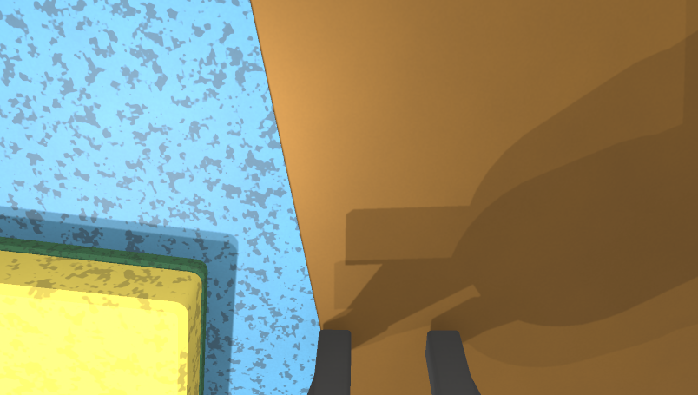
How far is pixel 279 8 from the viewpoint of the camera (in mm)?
115

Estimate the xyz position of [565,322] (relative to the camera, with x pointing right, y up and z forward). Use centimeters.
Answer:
(7.4, -4.3, 15.8)

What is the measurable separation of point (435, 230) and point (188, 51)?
0.281 feet

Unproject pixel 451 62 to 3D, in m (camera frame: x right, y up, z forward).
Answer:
(0.027, 0.035, 0.121)

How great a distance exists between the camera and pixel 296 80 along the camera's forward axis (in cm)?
12.2

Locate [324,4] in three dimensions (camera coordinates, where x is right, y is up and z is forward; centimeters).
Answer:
(-0.6, 4.8, 11.5)

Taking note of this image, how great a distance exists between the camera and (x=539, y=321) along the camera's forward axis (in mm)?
157

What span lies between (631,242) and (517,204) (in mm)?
41

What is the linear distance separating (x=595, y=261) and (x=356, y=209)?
0.080 m

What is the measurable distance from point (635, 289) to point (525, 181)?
0.192 feet

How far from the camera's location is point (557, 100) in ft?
0.414

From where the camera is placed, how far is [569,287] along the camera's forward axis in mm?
152

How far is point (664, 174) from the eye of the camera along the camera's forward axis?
0.446 ft

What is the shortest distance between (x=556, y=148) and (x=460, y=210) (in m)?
0.032

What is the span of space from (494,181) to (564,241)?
32mm

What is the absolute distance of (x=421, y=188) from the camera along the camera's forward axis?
13.6 cm

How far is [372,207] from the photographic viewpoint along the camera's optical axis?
0.138m

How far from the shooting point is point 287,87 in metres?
0.123
